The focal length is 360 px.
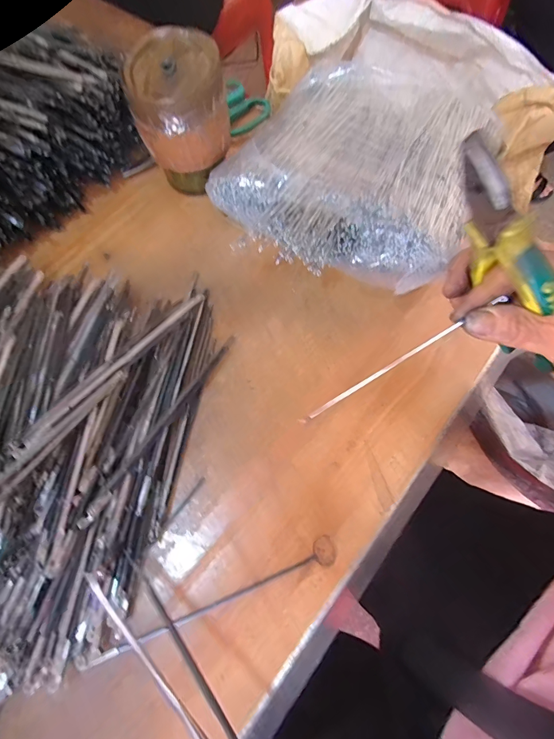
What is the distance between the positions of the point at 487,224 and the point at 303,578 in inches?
10.10

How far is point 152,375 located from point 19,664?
20.8cm

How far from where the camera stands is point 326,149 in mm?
330

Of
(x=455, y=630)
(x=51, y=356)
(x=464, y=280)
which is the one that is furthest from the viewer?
(x=455, y=630)

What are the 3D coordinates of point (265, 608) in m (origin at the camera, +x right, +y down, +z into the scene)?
(-0.008, 0.171, 0.260)

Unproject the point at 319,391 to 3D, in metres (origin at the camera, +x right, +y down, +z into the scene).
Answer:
(0.036, 0.018, 0.312)

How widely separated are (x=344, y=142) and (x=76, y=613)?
429 millimetres

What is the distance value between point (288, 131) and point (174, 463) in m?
0.313

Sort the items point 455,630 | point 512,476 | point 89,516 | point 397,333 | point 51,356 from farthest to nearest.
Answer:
point 512,476, point 455,630, point 397,333, point 51,356, point 89,516

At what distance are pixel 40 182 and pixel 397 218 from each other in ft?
1.079

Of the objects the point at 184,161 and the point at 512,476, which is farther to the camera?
the point at 512,476

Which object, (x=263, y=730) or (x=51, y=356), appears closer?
(x=263, y=730)

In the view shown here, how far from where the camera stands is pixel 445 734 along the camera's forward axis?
0.272m

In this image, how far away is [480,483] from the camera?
63.5 centimetres

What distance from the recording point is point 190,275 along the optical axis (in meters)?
0.359

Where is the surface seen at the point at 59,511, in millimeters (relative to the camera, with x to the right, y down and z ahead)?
(-150, 98, 250)

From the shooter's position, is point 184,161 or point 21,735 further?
point 184,161

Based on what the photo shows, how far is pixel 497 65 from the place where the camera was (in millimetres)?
387

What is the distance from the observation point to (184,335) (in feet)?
1.063

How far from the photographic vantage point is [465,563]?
40.4cm

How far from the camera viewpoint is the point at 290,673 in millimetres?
246

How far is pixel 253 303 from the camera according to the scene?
348 millimetres

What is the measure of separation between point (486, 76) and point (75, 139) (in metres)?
0.441
